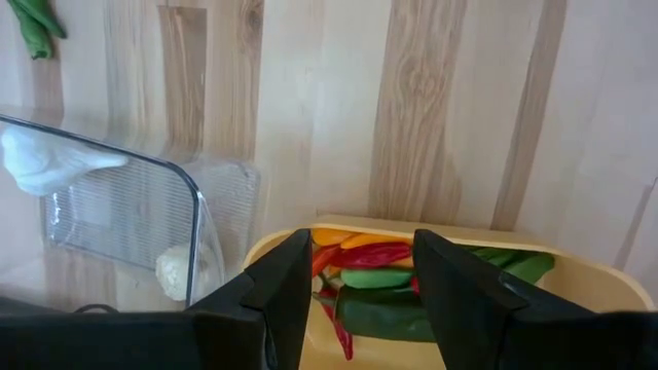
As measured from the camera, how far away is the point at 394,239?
0.728ft

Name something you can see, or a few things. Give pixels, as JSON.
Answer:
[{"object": "yellow bin", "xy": [514, 269]}]

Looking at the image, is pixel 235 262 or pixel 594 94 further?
pixel 235 262

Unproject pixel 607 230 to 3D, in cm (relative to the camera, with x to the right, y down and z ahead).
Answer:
(18.0, 2.8, 21.6)

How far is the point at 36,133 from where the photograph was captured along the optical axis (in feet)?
0.769

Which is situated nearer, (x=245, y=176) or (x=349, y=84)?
(x=349, y=84)

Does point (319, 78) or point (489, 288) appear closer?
point (489, 288)

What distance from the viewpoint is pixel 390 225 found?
8.47 inches

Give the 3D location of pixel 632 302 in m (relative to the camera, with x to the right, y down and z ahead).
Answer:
(0.140, 0.053, 0.153)

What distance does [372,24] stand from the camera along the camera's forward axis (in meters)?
0.218

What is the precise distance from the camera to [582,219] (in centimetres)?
21.8

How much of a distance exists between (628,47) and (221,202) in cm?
28.9

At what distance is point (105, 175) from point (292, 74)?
18.8cm

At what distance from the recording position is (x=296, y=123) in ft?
0.796

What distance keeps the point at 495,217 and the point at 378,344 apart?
0.433 feet

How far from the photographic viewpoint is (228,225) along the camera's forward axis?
272 millimetres

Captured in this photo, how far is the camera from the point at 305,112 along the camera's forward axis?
0.787ft

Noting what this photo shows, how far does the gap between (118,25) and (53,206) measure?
0.176 metres
